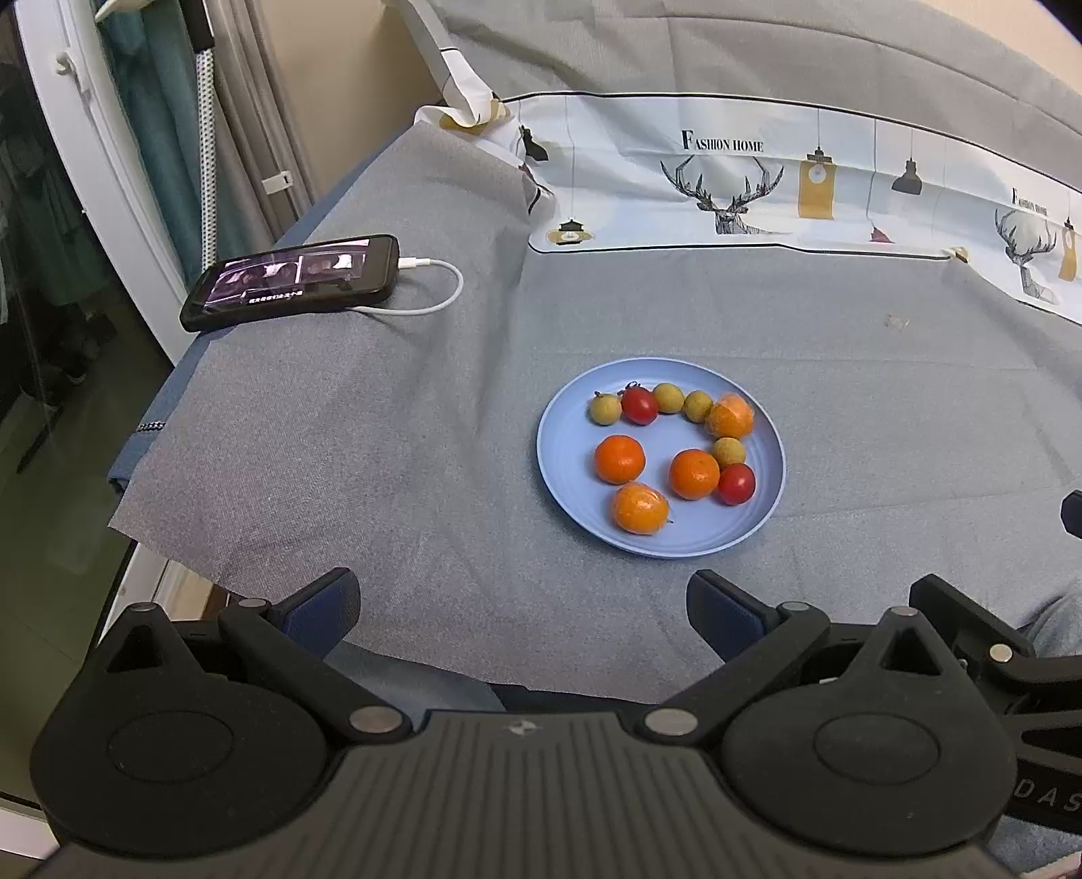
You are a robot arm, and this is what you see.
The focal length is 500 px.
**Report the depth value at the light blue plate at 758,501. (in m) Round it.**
approx. 0.35 metres

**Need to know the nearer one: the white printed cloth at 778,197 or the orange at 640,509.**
the orange

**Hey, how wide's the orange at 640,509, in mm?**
approx. 41 millimetres

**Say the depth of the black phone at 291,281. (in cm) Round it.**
approx. 31 centimetres

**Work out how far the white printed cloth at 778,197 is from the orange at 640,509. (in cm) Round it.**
approx. 59 centimetres

